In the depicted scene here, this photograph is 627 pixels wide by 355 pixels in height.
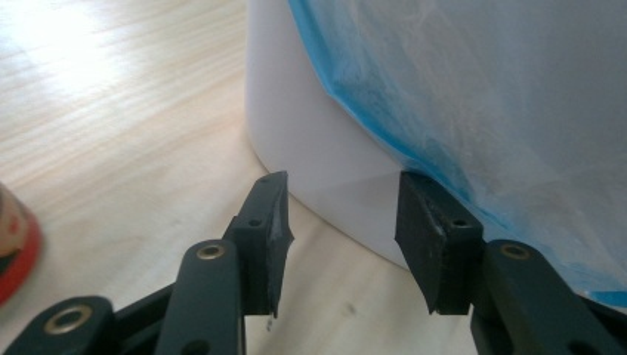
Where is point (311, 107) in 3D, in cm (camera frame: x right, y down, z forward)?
(-0.1, -2.3, 10.6)

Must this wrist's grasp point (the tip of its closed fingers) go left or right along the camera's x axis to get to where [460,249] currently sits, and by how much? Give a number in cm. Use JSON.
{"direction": "right", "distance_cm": 2.4}

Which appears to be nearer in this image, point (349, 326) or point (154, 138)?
point (349, 326)

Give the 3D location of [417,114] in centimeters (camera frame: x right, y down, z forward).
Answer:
(2.7, -1.7, 8.4)

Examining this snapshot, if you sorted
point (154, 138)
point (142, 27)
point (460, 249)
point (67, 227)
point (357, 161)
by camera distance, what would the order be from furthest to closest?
point (142, 27)
point (154, 138)
point (67, 227)
point (357, 161)
point (460, 249)

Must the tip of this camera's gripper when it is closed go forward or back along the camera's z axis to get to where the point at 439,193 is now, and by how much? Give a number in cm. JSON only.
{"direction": "back", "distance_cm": 2.6}

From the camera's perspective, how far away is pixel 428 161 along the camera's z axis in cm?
9.2

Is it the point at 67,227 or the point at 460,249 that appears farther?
the point at 67,227

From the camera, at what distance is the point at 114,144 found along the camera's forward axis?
0.161m

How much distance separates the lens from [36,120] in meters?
0.158

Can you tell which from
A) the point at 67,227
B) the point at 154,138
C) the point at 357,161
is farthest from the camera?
the point at 154,138

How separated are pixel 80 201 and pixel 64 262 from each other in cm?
2.8

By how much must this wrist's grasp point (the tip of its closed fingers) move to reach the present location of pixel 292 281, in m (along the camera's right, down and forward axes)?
(-0.019, 0.039, 0.030)

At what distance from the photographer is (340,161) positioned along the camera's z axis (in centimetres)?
11.9

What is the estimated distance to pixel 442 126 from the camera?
0.270 feet

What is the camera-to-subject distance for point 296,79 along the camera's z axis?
0.330 feet

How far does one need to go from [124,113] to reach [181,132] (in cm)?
3.2

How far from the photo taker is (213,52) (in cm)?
21.8

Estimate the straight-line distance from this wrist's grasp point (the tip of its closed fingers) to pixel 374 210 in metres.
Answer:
0.025

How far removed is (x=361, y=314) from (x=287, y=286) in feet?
0.115

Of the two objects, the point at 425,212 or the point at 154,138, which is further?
the point at 154,138

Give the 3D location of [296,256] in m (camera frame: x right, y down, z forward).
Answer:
(-0.008, 0.037, 0.151)

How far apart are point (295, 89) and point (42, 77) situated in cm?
15.9

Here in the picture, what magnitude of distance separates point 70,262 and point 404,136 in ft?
0.447

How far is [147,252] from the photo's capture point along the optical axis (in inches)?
5.36

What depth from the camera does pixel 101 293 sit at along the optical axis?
12.4 cm

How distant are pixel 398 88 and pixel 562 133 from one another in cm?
3.7
